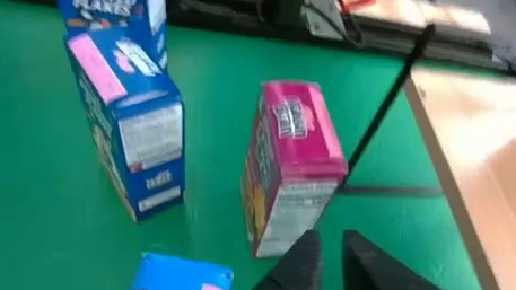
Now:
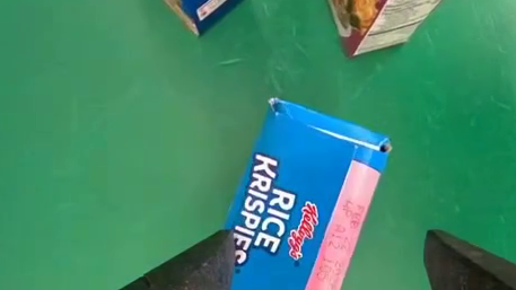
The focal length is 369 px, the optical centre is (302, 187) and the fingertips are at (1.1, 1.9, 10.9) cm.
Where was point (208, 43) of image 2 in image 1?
[142, 229]
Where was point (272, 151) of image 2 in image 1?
[144, 286]
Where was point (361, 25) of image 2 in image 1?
[258, 232]
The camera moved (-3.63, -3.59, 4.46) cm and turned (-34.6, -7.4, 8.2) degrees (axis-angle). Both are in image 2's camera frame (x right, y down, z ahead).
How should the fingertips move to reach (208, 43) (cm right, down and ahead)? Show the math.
Match in image 1: (142, 229)
Lens distortion: small
Corrected for the turn = (142, 229) rotated by (34.6, 7.4, -8.2) degrees = (175, 16)
Parallax in x = 175 - 208 = -33 px
Pixels from centre = 175 - 302 = -127 px
Depth = (focal length · move right - pixels from centre · move ahead) / parallax = (369 · (-3.63) - (-127) · 4.46) / (-33) = (-1339.47 - (-566.42)) / (-33) = -773.05 / (-33) = 23.4 cm
Right of the camera = (x - centre x) · depth / focal length = (208 - 302) · 23.4 / 369 = -6.0 cm
Down from the camera = (y - centre y) · depth / focal length = (43 - 187) · 23.4 / 369 = -9.1 cm
Offset = (right, down, depth) - fingertips = (-6.0, -9.1, 23.4) - (1.1, 1.9, 10.9) = (-7.1, -11.0, 12.5) cm
Between the fingers? no
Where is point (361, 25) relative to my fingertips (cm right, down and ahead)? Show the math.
Match in image 1: (258, 232)
Lens distortion: small
Corrected for the turn = (258, 232) rotated by (34.6, 7.4, -8.2) degrees = (295, -2)
Parallax in x = 295 - 361 = -66 px
Pixels from centre = 295 - 302 = -7 px
Depth = (focal length · move right - pixels from centre · move ahead) / parallax = (369 · (-3.63) - (-7) · 4.46) / (-66) = (-1339.47 - (-31.22)) / (-66) = -1308.25 / (-66) = 19.8 cm
Right of the camera = (x - centre x) · depth / focal length = (361 - 302) · 19.8 / 369 = 3.2 cm
Down from the camera = (y - centre y) · depth / focal length = (25 - 187) · 19.8 / 369 = -8.7 cm
Offset = (right, down, depth) - fingertips = (3.2, -8.7, 19.8) - (1.1, 1.9, 10.9) = (2.1, -10.6, 8.9) cm
Between the fingers? no
